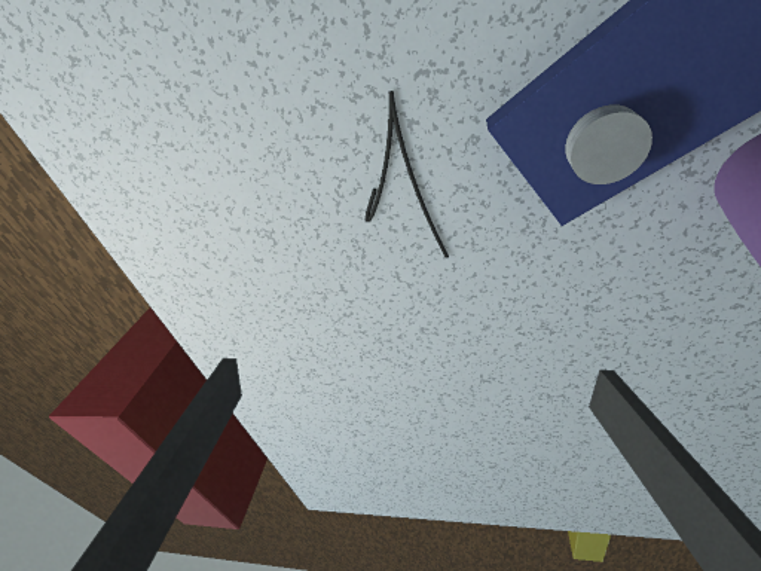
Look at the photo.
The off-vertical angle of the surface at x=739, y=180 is 8 degrees.
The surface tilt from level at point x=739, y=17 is 0 degrees.
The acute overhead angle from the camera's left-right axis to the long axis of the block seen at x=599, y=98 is 45 degrees.
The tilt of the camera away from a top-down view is 40 degrees.
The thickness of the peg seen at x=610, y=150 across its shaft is 5 cm.
